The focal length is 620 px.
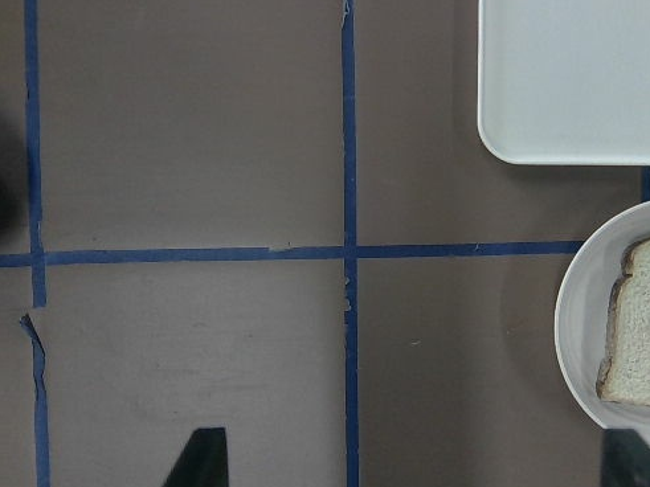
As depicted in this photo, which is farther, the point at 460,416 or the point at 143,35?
the point at 460,416

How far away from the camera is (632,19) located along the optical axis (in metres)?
0.46

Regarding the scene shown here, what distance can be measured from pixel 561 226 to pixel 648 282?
0.08 metres

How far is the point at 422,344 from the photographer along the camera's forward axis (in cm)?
49.8

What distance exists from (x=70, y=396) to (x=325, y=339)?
0.671ft

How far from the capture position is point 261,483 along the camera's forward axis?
51.4cm

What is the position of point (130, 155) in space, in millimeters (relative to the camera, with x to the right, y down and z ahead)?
(-148, -67, 481)

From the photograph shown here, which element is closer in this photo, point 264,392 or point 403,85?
point 403,85

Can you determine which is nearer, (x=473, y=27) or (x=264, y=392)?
(x=473, y=27)

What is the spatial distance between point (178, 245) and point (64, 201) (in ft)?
0.30

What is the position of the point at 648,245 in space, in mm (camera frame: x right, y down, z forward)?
(250, 2, 462)

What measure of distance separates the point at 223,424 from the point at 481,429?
21.1 centimetres

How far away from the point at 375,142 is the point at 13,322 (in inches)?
12.32

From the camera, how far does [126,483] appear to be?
515mm

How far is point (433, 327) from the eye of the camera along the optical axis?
496 millimetres

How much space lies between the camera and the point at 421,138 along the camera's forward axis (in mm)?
477

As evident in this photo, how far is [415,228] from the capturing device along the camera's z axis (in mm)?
487

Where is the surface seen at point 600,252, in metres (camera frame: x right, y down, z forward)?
(0.214, 0.007, 0.468)

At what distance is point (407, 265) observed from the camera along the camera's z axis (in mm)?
489

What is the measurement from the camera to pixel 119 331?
499 mm

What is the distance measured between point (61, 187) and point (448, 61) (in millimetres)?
311
